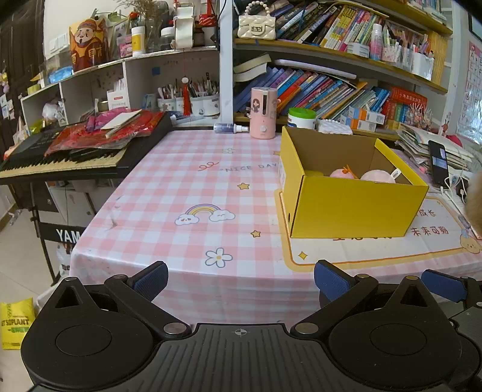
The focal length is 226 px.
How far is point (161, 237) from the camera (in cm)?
35.7
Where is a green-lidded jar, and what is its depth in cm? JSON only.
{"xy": [301, 118], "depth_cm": 64.6}
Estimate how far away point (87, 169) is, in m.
0.55
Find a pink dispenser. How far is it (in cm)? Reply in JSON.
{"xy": [263, 113], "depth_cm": 65.1}
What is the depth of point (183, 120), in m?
0.85
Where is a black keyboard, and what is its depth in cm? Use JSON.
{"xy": [75, 157], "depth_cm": 54.9}
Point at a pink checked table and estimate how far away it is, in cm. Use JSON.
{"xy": [192, 193], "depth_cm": 46.1}
